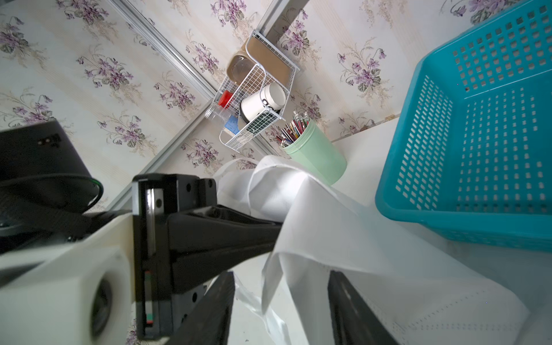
Is pixel x=456, y=235 nearer to the point the photo was taken from than pixel x=226, y=222?
Answer: No.
Is the distance from the camera to pixel x=285, y=132 smaller than the distance from the camera to pixel x=136, y=282?
Answer: No.
What is the distance between the camera and pixel x=382, y=88?
Answer: Close to 51.2 centimeters.
Please estimate how far pixel x=382, y=88 lies from pixel x=285, y=132.
Answer: About 27.7 centimeters, straight-line.
What's the depth of pixel x=58, y=124 in this frame?
Answer: Depth: 13.3 centimeters.
Find the distance between pixel x=58, y=124 and pixel x=456, y=235.
Answer: About 38.1 centimeters, straight-line.
